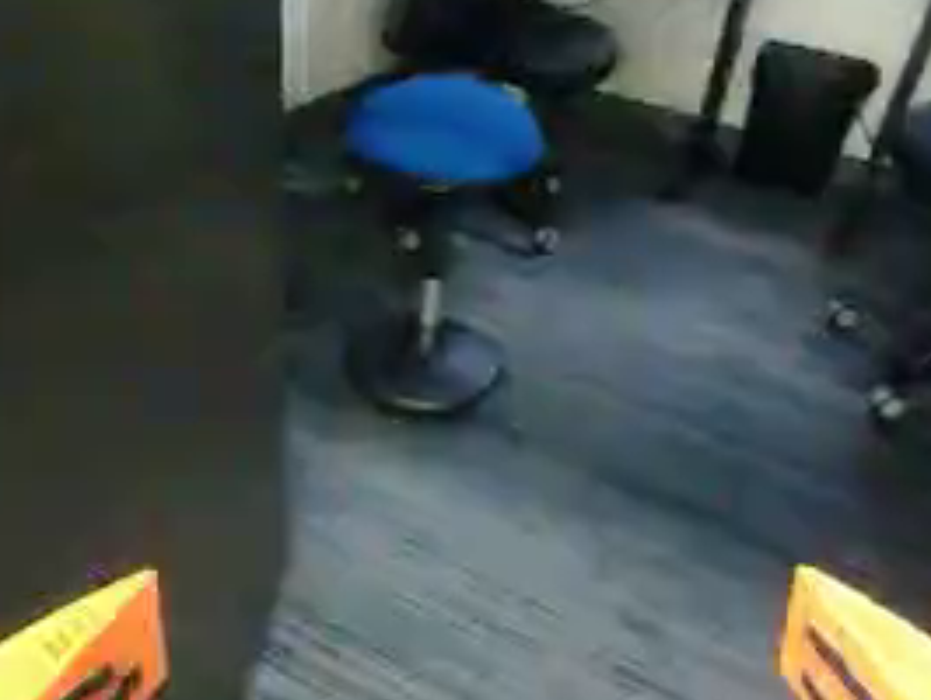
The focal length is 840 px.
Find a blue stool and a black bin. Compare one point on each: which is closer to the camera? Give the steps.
Blue stool: pixel (428, 138), depth ≈ 132.4 cm
Black bin: pixel (810, 89), depth ≈ 260.1 cm
Compare the depths: 132.4 < 260.1
Closer: blue stool
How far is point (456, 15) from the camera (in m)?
2.07
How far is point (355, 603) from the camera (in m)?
1.27
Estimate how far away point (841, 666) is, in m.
0.16
